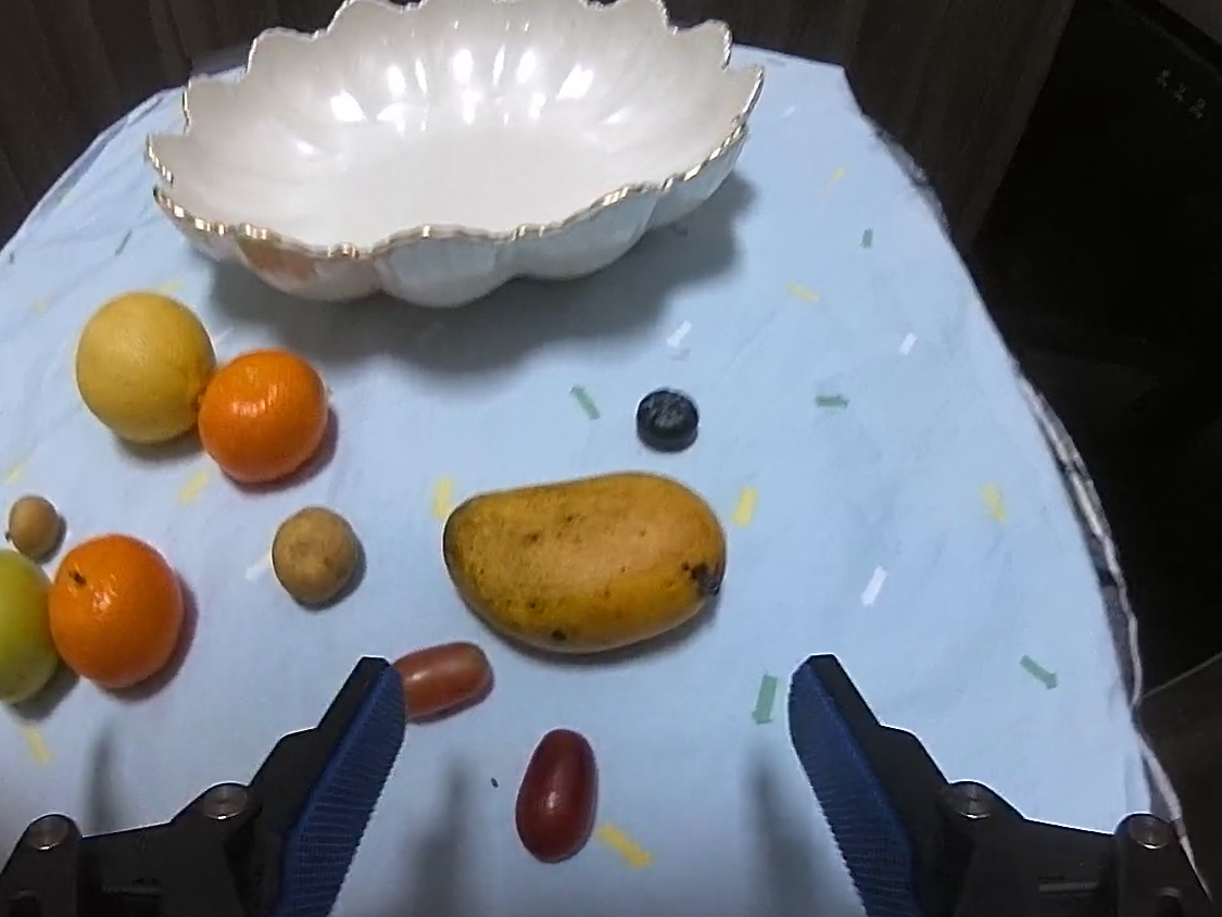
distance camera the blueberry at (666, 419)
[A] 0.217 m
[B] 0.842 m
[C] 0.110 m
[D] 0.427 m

[A]

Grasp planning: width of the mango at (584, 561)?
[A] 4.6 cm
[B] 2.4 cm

[A]

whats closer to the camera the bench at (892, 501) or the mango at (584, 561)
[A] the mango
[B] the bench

[A]

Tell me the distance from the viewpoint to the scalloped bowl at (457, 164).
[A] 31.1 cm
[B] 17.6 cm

[A]

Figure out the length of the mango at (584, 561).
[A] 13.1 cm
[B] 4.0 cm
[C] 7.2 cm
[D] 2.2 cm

[C]

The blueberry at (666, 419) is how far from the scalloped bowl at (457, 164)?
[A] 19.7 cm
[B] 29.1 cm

[A]

